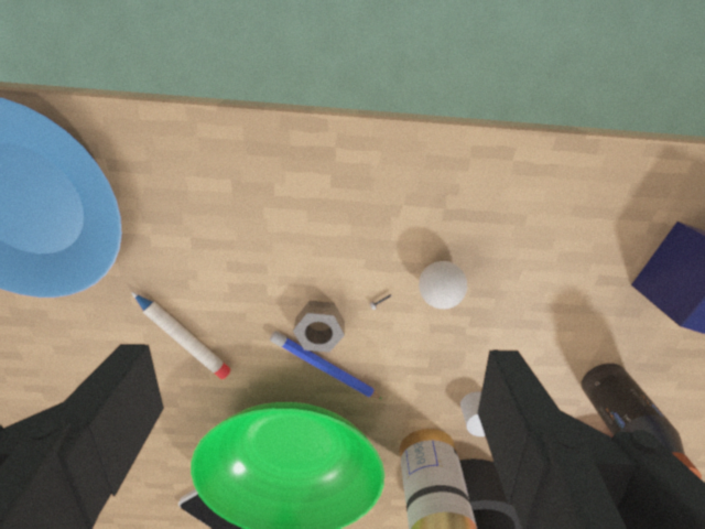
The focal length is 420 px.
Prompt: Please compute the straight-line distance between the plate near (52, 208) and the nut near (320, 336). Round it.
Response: Roughly 23 centimetres.

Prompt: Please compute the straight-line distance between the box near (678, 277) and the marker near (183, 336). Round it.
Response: Roughly 40 centimetres.

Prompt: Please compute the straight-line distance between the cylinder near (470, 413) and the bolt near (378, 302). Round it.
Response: Roughly 15 centimetres.

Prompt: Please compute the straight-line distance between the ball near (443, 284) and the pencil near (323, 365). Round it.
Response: Roughly 14 centimetres.

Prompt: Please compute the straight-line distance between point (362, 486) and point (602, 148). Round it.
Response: Roughly 38 centimetres.

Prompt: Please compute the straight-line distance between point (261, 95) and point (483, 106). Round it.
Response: Roughly 45 centimetres.

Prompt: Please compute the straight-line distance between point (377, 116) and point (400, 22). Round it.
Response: Roughly 61 centimetres.

